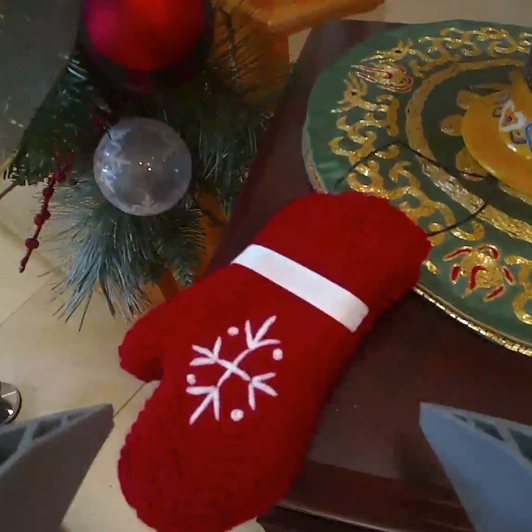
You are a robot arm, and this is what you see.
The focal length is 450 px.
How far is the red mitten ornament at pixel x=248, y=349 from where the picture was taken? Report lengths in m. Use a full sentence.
The red mitten ornament at pixel x=248, y=349 appears at a camera distance of 0.139 m.

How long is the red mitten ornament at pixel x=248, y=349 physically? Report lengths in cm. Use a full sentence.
Based on the photo, the length of the red mitten ornament at pixel x=248, y=349 is estimated at 12.3 cm.

